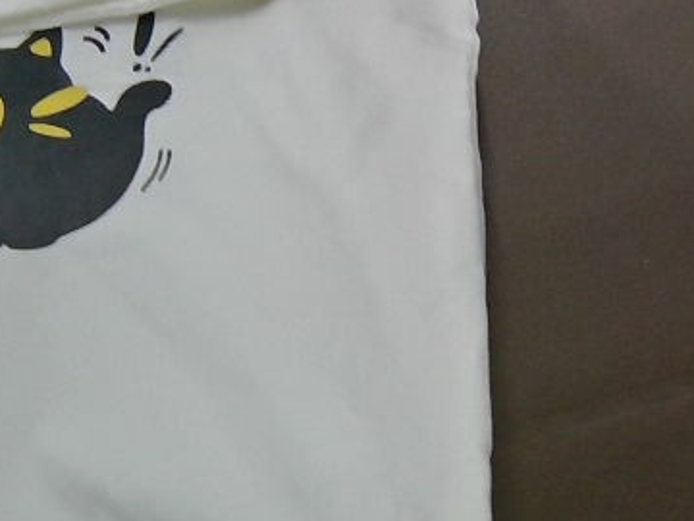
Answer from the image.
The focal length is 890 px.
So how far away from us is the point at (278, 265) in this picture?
That's 37.8 centimetres.

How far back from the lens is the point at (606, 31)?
About 40.4 centimetres.

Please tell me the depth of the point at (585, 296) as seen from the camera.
The point at (585, 296) sits about 40.0 centimetres away.

